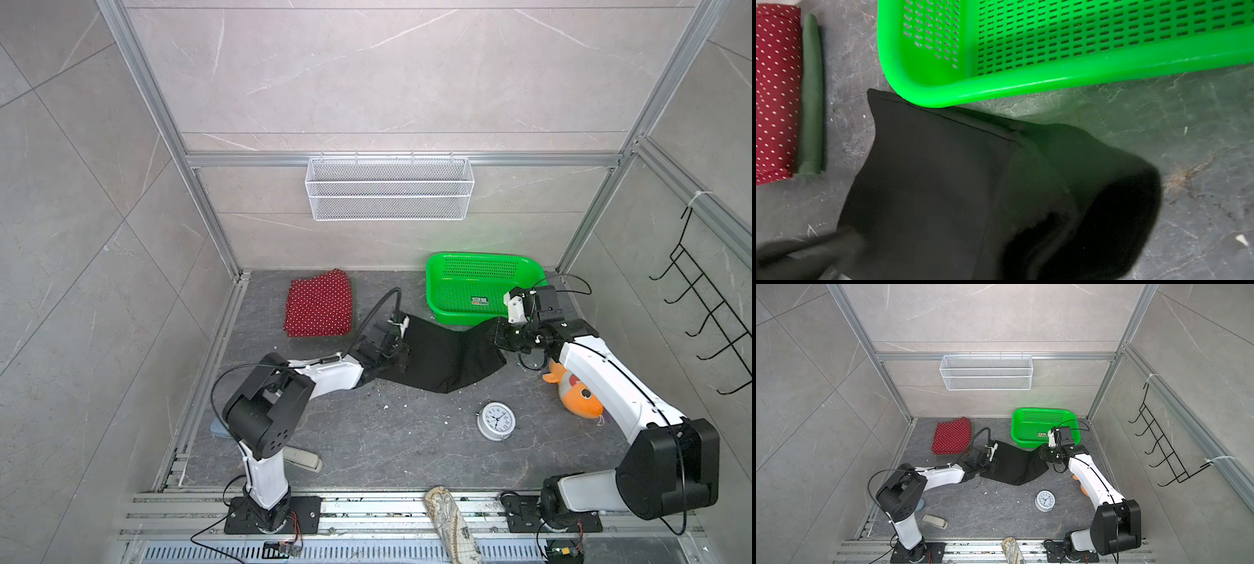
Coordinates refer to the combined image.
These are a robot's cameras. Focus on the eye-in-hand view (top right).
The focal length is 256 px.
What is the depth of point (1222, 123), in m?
0.198
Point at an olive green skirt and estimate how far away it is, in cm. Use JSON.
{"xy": [811, 98], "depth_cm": 38.1}
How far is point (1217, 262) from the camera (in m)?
0.193
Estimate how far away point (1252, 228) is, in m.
0.187
